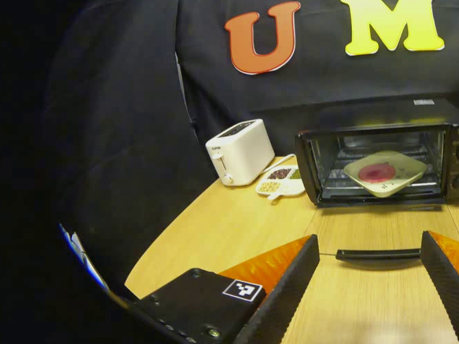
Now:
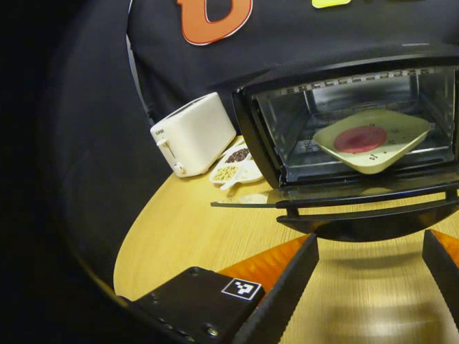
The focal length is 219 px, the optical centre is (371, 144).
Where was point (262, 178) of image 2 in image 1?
[301, 194]
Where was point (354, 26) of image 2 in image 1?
[379, 73]
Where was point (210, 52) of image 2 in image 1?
[256, 81]
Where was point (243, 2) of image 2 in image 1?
[287, 41]
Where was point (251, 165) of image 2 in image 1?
[292, 183]
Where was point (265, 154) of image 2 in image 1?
[312, 178]
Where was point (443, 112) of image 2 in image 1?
[436, 158]
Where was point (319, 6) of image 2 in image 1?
[351, 54]
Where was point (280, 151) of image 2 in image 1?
[320, 176]
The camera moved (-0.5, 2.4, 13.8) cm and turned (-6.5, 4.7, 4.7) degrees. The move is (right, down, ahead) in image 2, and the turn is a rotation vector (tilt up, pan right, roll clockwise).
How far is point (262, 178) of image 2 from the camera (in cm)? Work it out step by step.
Same point in image 1: (301, 194)
Lens distortion: too large to triangulate
Depth ≈ 35.9 cm
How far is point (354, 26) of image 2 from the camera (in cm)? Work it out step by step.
Same point in image 1: (379, 73)
Lens distortion: too large to triangulate
Depth ≈ 50.9 cm
